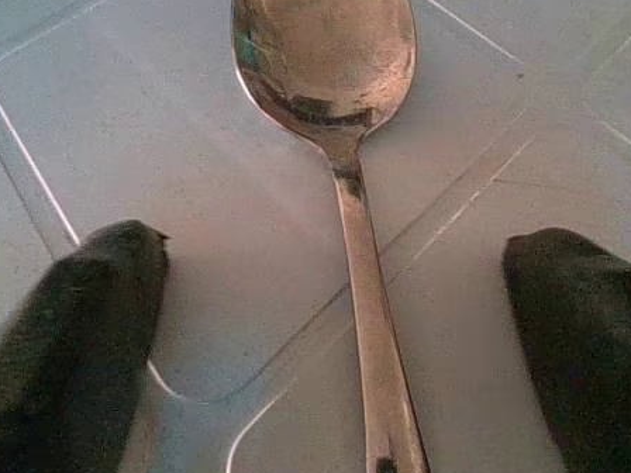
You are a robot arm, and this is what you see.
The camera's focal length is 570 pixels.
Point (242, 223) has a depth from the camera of 11.1cm.
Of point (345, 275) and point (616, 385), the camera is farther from point (345, 275).
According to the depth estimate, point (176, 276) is 10.5cm from the camera.
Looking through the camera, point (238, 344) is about 9.9cm away.
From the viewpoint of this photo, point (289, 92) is 11.6cm away.
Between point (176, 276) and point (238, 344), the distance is 1.8cm.
